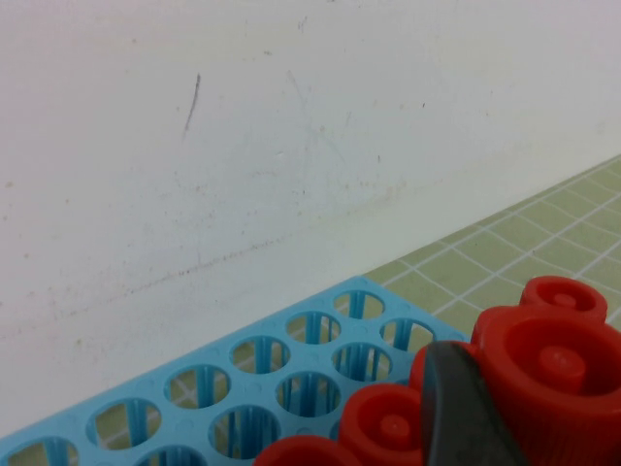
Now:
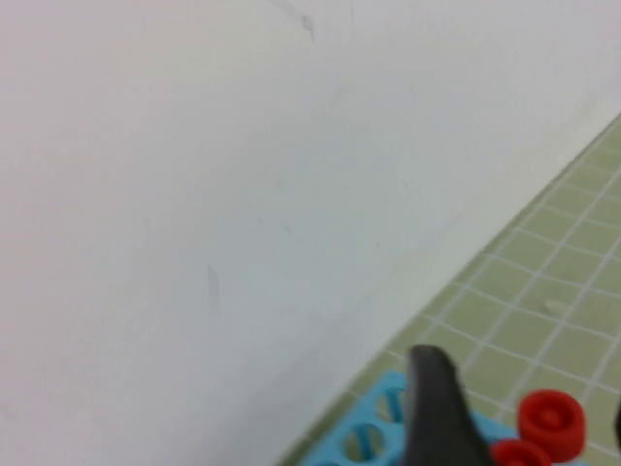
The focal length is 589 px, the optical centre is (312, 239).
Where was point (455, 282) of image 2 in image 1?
[441, 243]
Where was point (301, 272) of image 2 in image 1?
[296, 144]
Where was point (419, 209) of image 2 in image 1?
[430, 140]
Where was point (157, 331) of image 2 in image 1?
[122, 128]
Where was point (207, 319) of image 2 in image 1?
[181, 144]
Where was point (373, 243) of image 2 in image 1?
[376, 152]
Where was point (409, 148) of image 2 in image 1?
[440, 63]
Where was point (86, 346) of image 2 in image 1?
[34, 103]
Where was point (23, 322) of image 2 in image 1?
out of view
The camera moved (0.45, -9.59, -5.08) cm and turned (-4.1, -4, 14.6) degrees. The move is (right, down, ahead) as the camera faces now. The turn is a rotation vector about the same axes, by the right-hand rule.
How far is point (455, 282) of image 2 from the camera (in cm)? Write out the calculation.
In image 1: (441, 243)
Lens distortion: small
With the camera's turn undone = (441, 243) rotated by (4.1, 4, -14.6) degrees = (476, 162)
Disparity in y = 162 - 282 = -120 px
Pixels from centre = 162 - 239 = -77 px
Depth = (focal length * move down - pixels from centre * move ahead) / disparity = (589 * (-9.59) - (-77) * (-5.08)) / (-120) = (-5648.51 - 391.16) / (-120) = -6039.67 / (-120) = 50.3 cm
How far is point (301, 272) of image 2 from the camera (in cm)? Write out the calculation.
In image 1: (296, 144)
Lens distortion: small
With the camera's turn undone = (296, 144) rotated by (4.1, 4, -14.6) degrees = (308, 103)
Disparity in y = 103 - 272 = -169 px
Pixels from centre = 103 - 239 = -136 px
Depth = (focal length * move down - pixels from centre * move ahead) / disparity = (589 * (-9.59) - (-136) * (-5.08)) / (-169) = (-5648.51 - 690.88) / (-169) = -6339.39 / (-169) = 37.5 cm
